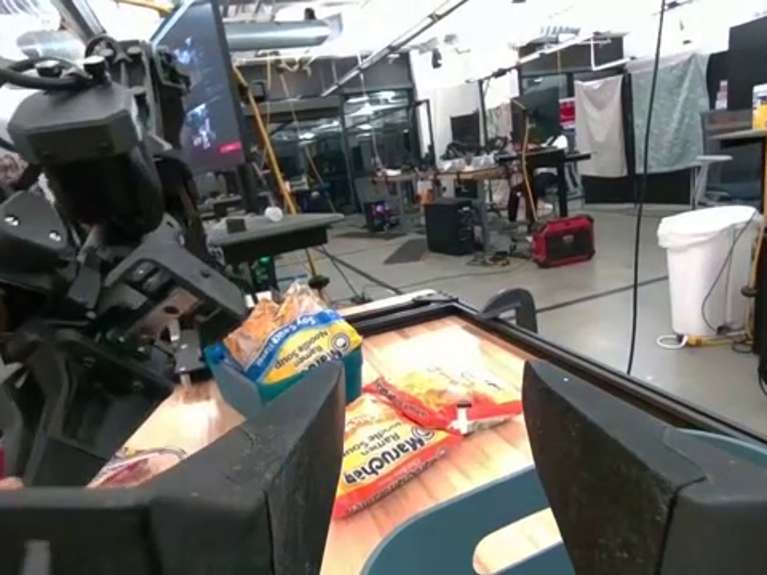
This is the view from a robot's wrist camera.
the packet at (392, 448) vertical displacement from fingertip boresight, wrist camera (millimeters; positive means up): -215
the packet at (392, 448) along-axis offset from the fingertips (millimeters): 256
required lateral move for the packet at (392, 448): left
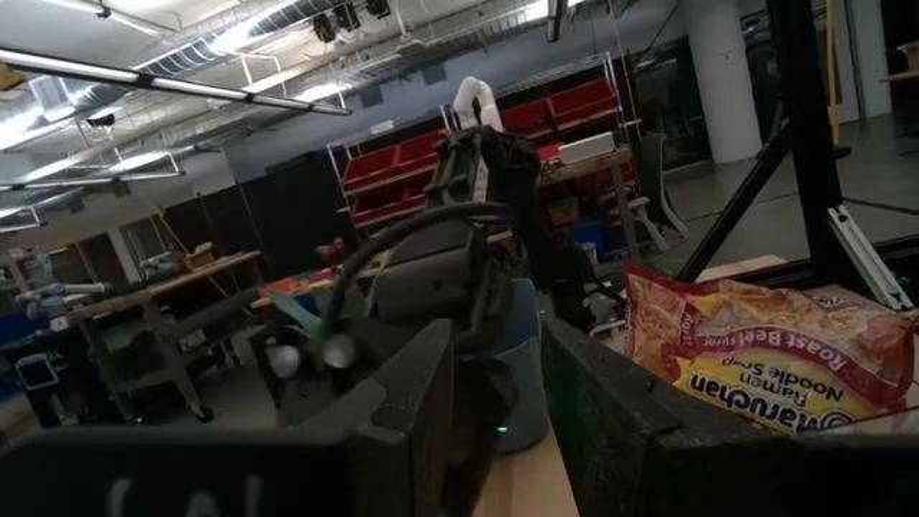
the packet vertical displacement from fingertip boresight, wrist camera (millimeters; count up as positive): -103
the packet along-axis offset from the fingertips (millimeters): 161
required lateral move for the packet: right
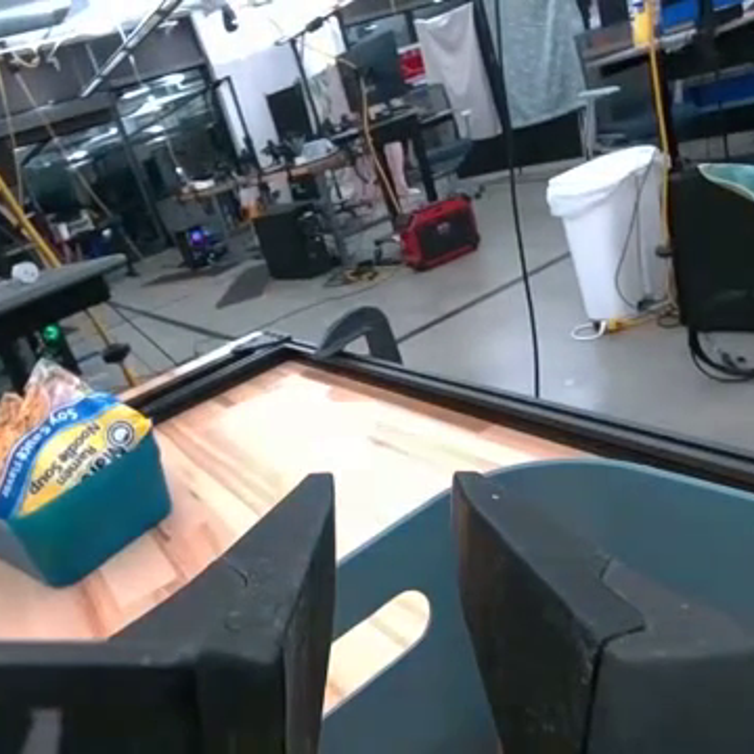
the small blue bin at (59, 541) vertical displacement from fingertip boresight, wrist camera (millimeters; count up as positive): -219
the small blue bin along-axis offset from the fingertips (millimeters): 311
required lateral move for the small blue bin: left
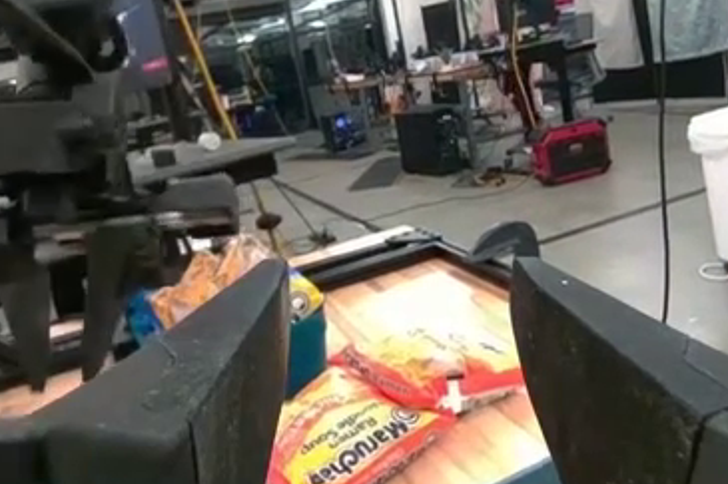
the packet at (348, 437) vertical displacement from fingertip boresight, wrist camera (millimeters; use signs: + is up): -255
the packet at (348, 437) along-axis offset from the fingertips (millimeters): 236
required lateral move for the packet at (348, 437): left
